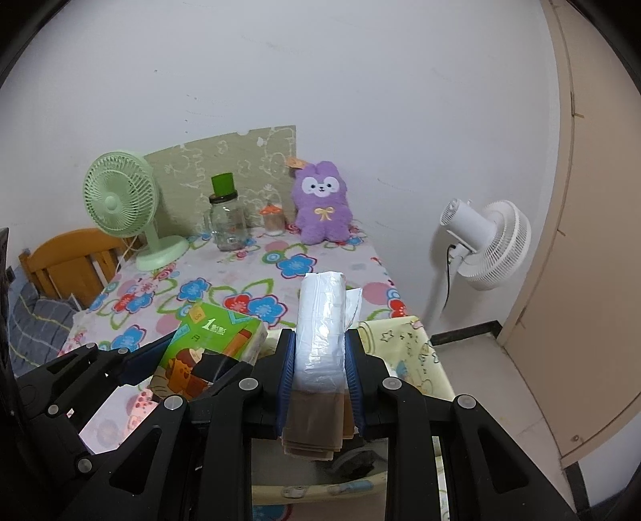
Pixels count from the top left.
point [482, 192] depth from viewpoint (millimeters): 691
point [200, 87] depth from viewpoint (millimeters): 457
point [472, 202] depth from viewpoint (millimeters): 712
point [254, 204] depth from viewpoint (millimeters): 670
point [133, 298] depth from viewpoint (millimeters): 441
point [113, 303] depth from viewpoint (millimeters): 425
